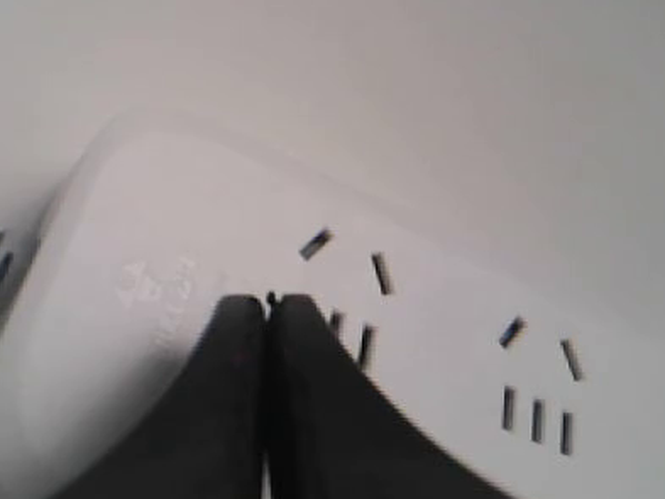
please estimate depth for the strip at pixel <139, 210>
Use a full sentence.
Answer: Along the camera's viewing axis, the strip at pixel <139, 210> is 13.7cm out.
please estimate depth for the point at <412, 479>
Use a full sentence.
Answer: Along the camera's viewing axis, the point at <412, 479> is 7.4cm out.
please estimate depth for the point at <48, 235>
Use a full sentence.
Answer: Along the camera's viewing axis, the point at <48, 235> is 12.8cm out.
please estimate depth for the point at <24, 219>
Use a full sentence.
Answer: Along the camera's viewing axis, the point at <24, 219> is 15.4cm out.
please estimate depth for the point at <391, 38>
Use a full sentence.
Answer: Along the camera's viewing axis, the point at <391, 38> is 22.4cm out.
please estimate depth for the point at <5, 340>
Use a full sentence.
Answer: Along the camera's viewing axis, the point at <5, 340> is 11.8cm out.
